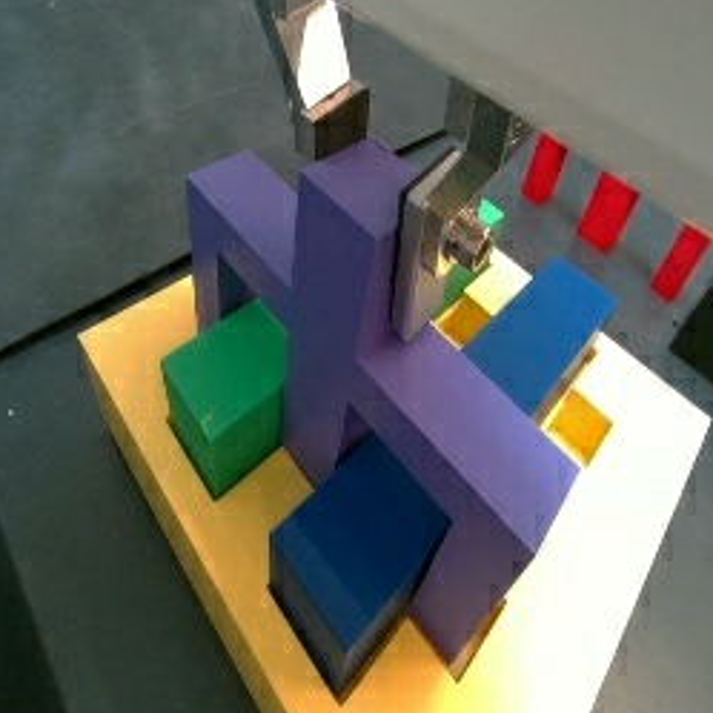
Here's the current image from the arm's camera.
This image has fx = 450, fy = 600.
In this image, pixel (153, 313) is behind pixel (276, 691) by roughly eight centimetres.
In this image, pixel (539, 293) is behind pixel (622, 591) by roughly five centimetres.
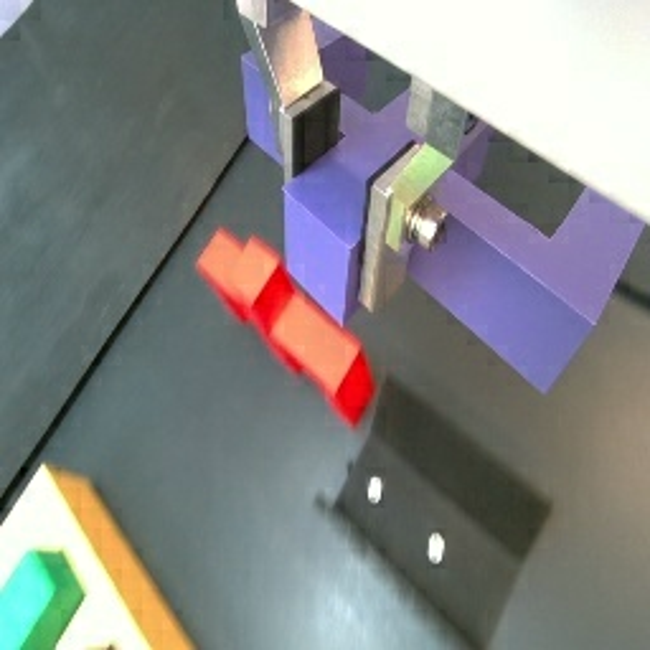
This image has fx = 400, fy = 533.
In this image, pixel (265, 498) is behind pixel (455, 283) by roughly seventeen centimetres.
